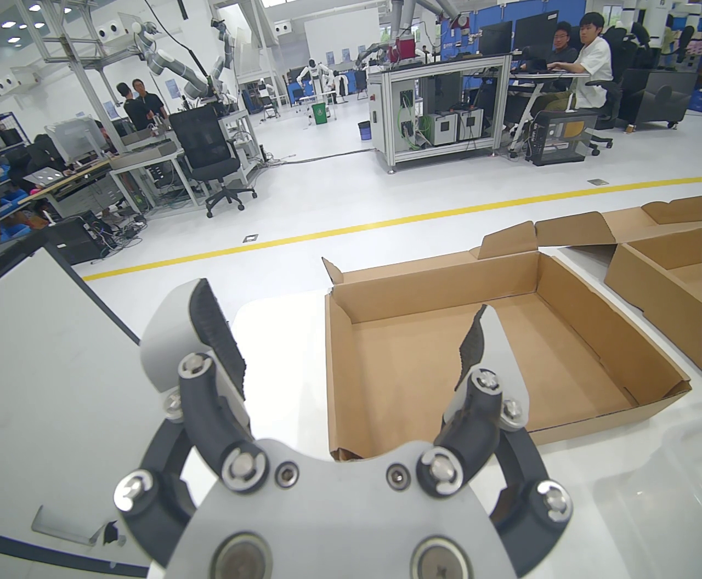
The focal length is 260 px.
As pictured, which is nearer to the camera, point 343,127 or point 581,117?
point 581,117

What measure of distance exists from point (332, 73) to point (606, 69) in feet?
16.182

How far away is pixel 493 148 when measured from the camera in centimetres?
278.6

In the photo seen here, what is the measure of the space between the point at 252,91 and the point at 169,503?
7.466 meters

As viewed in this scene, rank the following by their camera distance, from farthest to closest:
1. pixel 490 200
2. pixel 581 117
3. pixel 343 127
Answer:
1. pixel 343 127
2. pixel 581 117
3. pixel 490 200

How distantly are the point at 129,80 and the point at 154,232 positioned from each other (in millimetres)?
3517

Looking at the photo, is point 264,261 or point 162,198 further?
point 162,198

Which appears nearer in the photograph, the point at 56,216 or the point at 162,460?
the point at 162,460

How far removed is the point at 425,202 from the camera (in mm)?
2269

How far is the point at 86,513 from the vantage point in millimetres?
374

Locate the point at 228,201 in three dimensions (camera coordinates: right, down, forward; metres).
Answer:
(-1.321, -1.072, 3.048)

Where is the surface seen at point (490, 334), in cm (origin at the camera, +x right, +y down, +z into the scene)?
(5.8, 1.6, 10.1)

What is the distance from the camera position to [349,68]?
541.3 centimetres

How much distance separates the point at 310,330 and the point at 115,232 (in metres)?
3.794

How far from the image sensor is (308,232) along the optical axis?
7.333 feet

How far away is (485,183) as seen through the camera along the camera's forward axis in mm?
2343

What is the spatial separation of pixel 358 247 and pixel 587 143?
271.7 centimetres

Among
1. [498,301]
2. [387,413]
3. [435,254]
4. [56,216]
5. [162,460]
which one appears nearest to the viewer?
[162,460]

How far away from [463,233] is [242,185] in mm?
2715

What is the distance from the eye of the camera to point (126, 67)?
4028mm

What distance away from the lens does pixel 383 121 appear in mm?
2684

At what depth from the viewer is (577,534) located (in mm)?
188

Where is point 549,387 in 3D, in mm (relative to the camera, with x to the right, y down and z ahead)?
(233, 106, 283)
